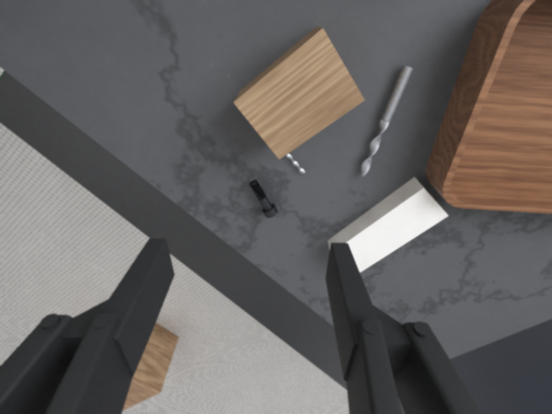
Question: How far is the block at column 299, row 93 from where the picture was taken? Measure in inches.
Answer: 7.2 in

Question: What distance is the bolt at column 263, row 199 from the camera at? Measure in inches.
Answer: 10.1 in

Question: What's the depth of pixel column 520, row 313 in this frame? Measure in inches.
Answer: 13.5 in

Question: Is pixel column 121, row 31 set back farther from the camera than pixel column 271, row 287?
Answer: No

